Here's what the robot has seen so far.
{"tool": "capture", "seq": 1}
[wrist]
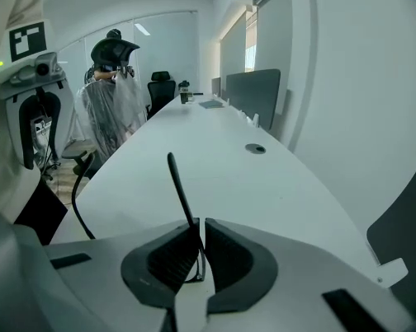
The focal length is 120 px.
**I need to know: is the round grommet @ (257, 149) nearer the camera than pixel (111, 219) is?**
Nope

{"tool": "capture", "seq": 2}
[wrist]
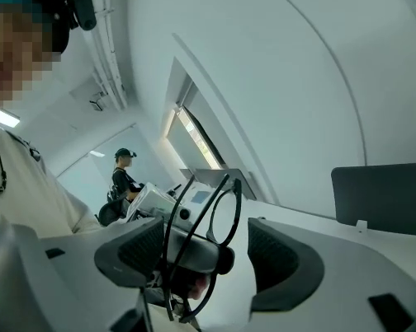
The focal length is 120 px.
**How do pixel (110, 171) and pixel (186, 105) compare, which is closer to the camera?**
Pixel (186, 105)

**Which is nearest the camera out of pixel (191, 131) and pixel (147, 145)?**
Pixel (191, 131)

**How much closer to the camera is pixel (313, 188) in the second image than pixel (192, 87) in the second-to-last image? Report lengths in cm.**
158.6 cm

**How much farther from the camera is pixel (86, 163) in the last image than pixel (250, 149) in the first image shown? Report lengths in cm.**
147.2 cm

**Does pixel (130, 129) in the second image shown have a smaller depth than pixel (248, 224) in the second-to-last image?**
Nope

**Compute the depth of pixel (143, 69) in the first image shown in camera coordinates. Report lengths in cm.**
170.4 cm

